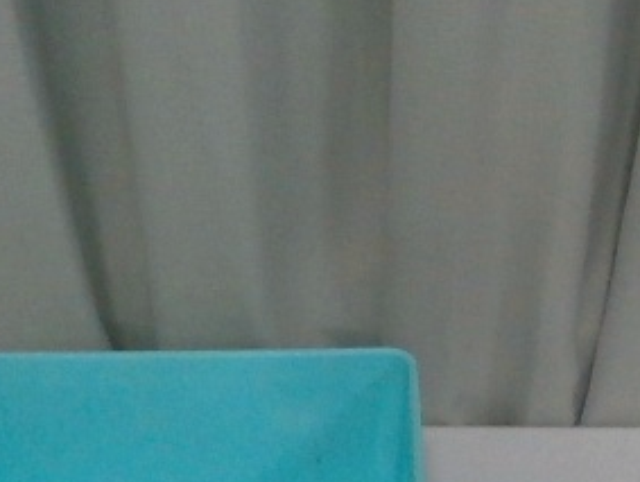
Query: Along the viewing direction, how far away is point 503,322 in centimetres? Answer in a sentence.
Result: The camera's distance to point 503,322 comes out to 49.7 cm.
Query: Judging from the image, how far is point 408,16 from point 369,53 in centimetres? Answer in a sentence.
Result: The vector from point 408,16 to point 369,53 has a length of 3.2 cm.
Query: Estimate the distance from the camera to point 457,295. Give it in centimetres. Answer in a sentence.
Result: In this image, the depth of point 457,295 is roughly 48.7 cm.
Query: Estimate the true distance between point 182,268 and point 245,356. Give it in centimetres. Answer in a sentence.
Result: In the real scene, point 182,268 and point 245,356 are separated by 8.3 cm, point to point.
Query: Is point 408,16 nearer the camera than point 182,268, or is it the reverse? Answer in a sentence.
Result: Comparing how far point 408,16 and point 182,268 are from the camera, the nearer is point 408,16.
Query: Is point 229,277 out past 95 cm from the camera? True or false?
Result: False.
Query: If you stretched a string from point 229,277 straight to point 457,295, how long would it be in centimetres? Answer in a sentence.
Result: The direct distance between point 229,277 and point 457,295 works out to 12.2 cm.
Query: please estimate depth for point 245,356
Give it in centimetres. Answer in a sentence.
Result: The camera's distance to point 245,356 comes out to 41.9 cm.
